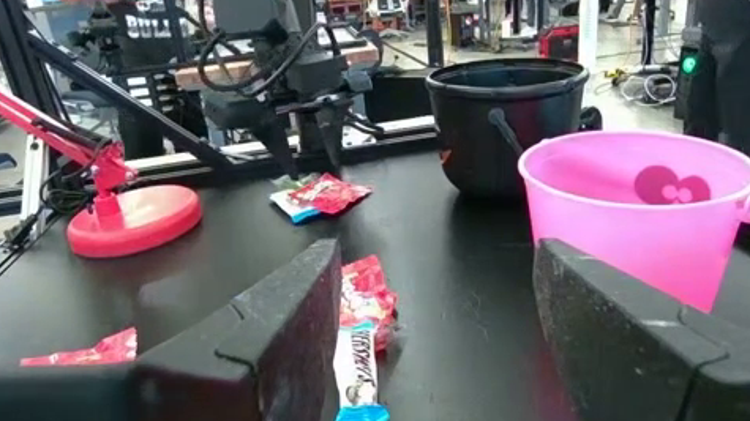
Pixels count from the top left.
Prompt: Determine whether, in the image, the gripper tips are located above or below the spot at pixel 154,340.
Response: In the image, the gripper tips are above the spot at pixel 154,340.

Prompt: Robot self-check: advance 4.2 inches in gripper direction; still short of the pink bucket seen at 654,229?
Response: yes

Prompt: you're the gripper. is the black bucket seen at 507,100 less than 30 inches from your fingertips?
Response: yes

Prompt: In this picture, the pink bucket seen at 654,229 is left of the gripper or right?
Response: The answer is right.

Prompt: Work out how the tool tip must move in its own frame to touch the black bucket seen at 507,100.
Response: You'd move 4.1 inches right, 1.7 inches down and 15.6 inches forward.

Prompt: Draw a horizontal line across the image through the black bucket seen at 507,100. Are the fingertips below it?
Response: Yes.

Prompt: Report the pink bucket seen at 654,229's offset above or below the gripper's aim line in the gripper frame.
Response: For the arm to point straight at the pink bucket seen at 654,229, its up/down shift in the end effector's frame is 2.7 inches down.

